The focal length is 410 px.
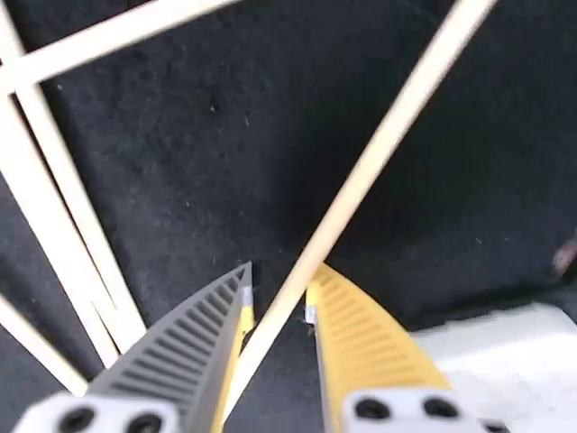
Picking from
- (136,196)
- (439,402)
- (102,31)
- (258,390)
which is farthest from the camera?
(258,390)

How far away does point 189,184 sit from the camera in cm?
12.6

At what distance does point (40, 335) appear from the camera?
6.03 inches

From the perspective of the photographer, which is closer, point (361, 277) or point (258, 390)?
point (361, 277)

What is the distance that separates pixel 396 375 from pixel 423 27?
0.277ft

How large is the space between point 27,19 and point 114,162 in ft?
0.138

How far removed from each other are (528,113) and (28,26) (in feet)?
0.449

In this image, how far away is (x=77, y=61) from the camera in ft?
0.362

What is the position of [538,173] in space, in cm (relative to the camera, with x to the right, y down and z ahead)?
(7.8, -1.1, 12.4)

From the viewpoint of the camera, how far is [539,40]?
0.107 m

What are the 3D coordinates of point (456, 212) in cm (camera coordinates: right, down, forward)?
(5.6, 0.0, 13.0)

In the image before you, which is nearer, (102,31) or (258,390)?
(102,31)

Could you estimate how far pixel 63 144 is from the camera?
0.395 feet

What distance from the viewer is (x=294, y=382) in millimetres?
164

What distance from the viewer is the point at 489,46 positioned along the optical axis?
0.353 feet

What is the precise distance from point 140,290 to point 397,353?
0.303 feet

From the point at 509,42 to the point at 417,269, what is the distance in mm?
73

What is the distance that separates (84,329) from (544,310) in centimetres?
16.4

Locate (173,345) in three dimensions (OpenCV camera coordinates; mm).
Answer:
(-23, 30, 92)

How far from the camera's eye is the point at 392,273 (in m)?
0.140

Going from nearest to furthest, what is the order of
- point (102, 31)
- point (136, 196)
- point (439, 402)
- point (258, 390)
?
point (439, 402) → point (102, 31) → point (136, 196) → point (258, 390)

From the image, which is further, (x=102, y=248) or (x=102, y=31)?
(x=102, y=248)

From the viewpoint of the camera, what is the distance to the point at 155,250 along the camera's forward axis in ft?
0.447
